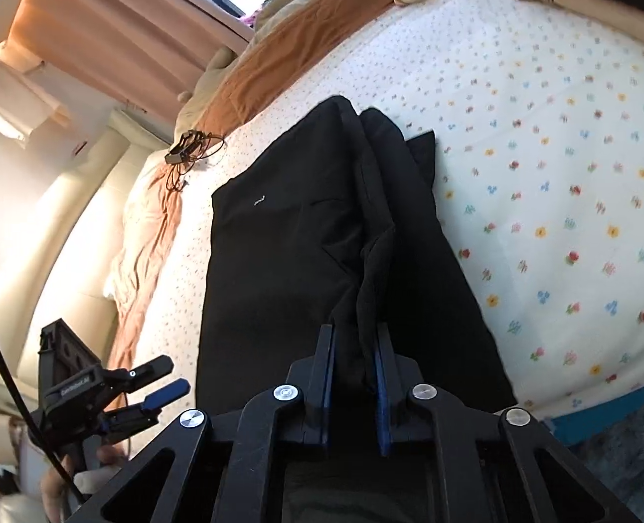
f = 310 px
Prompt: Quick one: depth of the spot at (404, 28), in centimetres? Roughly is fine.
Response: 45 centimetres.

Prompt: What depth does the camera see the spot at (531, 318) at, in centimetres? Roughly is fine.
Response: 13 centimetres.

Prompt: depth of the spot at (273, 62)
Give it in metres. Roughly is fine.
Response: 0.80 metres.

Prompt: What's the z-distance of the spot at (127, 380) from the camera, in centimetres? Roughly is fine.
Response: 21 centimetres.

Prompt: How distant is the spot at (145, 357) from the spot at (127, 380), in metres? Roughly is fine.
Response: 0.45 metres.

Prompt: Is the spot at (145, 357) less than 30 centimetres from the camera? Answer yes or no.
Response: No.

